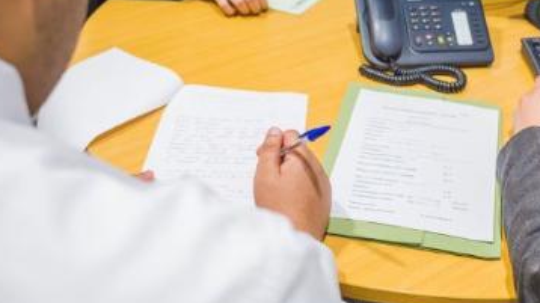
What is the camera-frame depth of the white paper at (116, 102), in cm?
106.5
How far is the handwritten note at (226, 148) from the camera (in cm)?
99.6
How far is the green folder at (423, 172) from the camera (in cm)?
83.4
